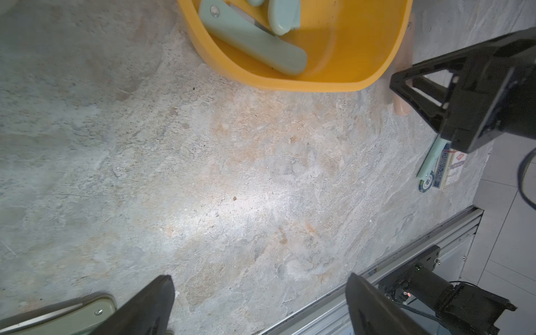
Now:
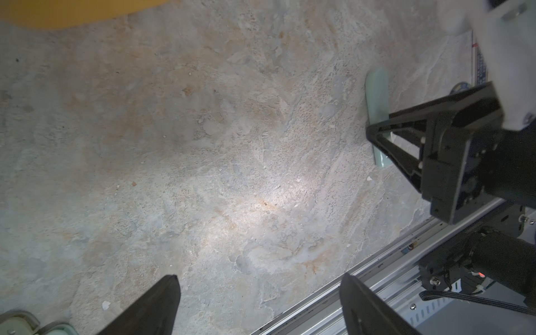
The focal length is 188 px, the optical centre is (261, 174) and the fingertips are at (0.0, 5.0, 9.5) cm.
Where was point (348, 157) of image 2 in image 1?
[364, 204]
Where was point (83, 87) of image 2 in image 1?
[230, 120]
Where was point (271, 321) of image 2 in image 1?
[283, 318]
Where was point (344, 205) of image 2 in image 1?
[352, 236]
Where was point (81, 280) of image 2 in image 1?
[165, 271]
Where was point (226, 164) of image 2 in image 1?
[297, 195]
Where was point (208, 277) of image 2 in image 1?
[256, 278]
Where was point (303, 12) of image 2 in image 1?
[370, 106]
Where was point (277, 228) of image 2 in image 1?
[310, 246]
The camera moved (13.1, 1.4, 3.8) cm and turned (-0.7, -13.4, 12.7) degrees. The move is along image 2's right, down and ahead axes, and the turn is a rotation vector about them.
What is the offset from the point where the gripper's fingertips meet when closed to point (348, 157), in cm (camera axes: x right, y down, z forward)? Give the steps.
Same point in image 1: (364, 204)
Lens distortion: small
Without the rotation = (364, 204) rotated by (0.7, 13.4, -12.7) degrees = (435, 174)
Disparity in x = 435 - 348 = 87 px
Pixels from centre = 435 - 261 = 174 px
Depth = (focal length × move right - pixels from centre × move ahead) / disparity = (188 × 13.1 - 174 × 3.8) / 87 = (2462.8 - 661.2) / 87 = 1801.6 / 87 = 20.7 cm
Right of the camera = (x - centre x) × depth / focal length = (348 - 261) × 20.7 / 188 = 9.6 cm
Down from the camera = (y - centre y) × depth / focal length = (157 - 174) × 20.7 / 188 = -1.9 cm
From the fingertips = (right, down, depth) - fingertips = (9.6, -1.9, 20.7) - (0.0, 5.0, 9.5) = (9.6, -6.9, 11.2) cm
If I closed now, would that point be between the fingertips? no
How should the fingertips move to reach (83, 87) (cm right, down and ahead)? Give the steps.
Same point in image 1: (230, 120)
Lens distortion: small
Without the rotation = (230, 120) rotated by (0.7, 13.4, -12.7) degrees = (263, 122)
Disparity in x = 263 - 83 = 180 px
Pixels from centre = 263 - 261 = 2 px
Depth = (focal length × move right - pixels from centre × move ahead) / disparity = (188 × 13.1 - 2 × 3.8) / 180 = (2462.8 - 7.6) / 180 = 2455.2 / 180 = 13.6 cm
Right of the camera ≈ -12.9 cm
Down from the camera ≈ -6.0 cm
From the fingertips = (right, down, depth) - fingertips = (-12.9, -6.0, 13.6) - (0.0, 5.0, 9.5) = (-12.9, -11.0, 4.1) cm
If I closed now, would that point be between the fingertips? no
